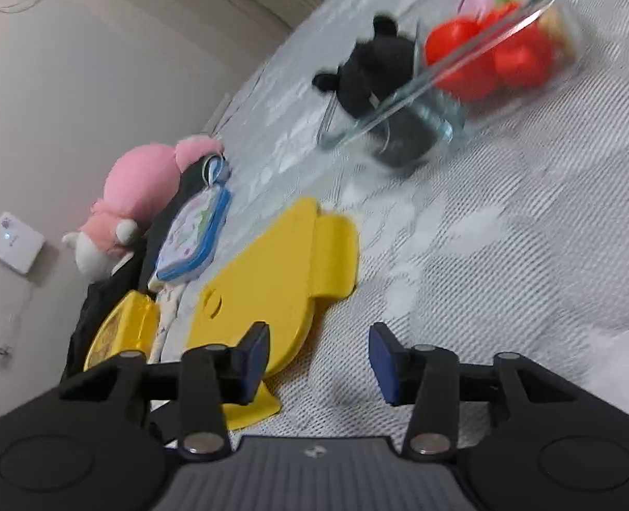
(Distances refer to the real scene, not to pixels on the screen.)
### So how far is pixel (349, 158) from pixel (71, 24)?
1.535 m.

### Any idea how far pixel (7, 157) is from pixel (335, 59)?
1.022 m.

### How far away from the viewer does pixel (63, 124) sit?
1.030 m.

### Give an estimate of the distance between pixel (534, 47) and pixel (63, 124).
1.329 m.

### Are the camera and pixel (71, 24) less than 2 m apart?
Yep.

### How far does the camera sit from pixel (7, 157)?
0.871 m.

